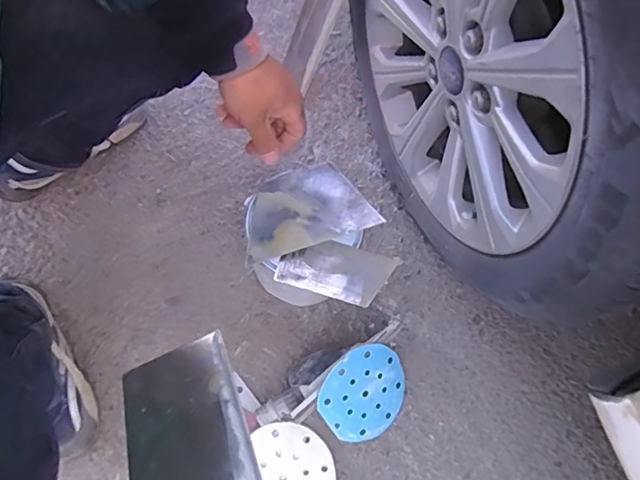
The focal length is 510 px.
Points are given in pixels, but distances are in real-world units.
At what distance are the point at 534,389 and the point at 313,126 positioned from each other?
56.3cm

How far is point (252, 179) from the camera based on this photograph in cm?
87.0

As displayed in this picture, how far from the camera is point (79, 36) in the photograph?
0.535 meters

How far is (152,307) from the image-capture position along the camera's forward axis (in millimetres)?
789

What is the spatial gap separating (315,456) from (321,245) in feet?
1.003

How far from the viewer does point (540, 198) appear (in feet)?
1.606

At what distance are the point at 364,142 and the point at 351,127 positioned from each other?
39 millimetres

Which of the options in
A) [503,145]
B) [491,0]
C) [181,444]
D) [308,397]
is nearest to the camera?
[181,444]

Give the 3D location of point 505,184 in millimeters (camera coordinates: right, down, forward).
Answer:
(207, -62, 570)

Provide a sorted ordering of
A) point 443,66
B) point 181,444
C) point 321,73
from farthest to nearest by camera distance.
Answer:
point 321,73
point 443,66
point 181,444

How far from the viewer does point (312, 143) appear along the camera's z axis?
0.902 metres

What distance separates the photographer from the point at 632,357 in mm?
810

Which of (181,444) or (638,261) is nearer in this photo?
(181,444)

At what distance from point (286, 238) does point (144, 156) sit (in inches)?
14.64

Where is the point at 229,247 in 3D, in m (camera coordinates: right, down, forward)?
(-0.147, 0.012, 0.825)

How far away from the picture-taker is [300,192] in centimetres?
67.1

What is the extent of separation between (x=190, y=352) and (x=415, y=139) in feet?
1.543

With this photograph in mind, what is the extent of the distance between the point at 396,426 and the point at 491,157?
16.08 inches

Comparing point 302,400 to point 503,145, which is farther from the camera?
point 302,400

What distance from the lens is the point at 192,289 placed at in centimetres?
79.6

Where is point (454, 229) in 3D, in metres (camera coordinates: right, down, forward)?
(0.184, -0.014, 0.693)

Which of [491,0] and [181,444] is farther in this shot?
[491,0]

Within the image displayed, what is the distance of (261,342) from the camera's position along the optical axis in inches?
30.53
